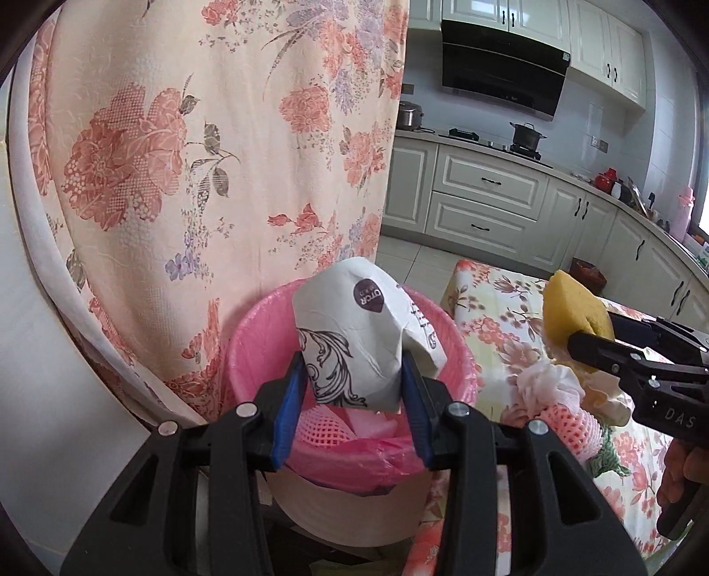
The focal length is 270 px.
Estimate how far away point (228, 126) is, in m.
0.20
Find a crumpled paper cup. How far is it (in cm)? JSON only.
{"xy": [355, 336], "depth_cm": 10.6}
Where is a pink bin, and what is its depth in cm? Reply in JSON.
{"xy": [266, 336], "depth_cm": 31.2}
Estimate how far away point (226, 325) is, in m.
0.28
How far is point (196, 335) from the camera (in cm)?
19.8
